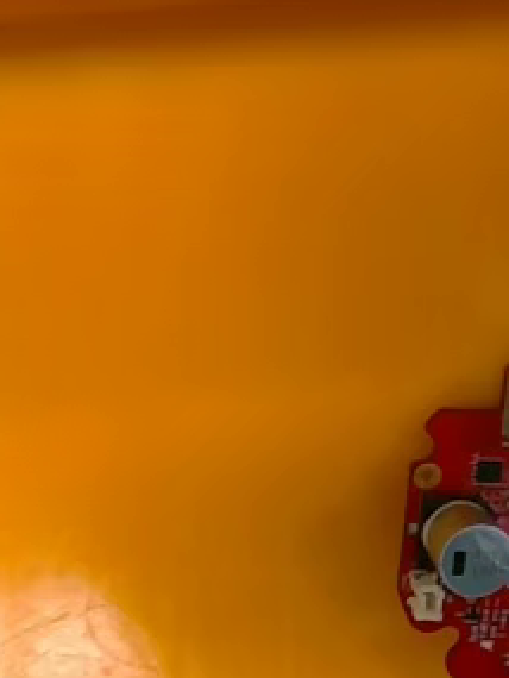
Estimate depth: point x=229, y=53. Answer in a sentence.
Measured from the camera, point x=229, y=53 is 17.4 centimetres away.
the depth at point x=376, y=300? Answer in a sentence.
Point x=376, y=300 lies at roughly 19.3 centimetres from the camera.
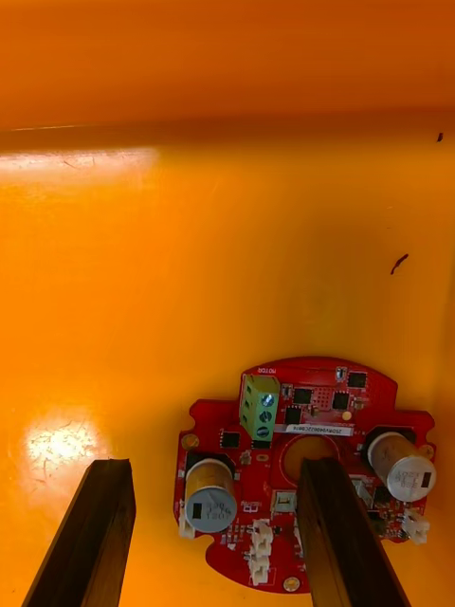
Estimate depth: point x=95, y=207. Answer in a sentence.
Measured from the camera, point x=95, y=207 is 10.7 centimetres away.
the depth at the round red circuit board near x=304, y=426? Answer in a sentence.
The round red circuit board near x=304, y=426 lies at roughly 12.5 centimetres from the camera.
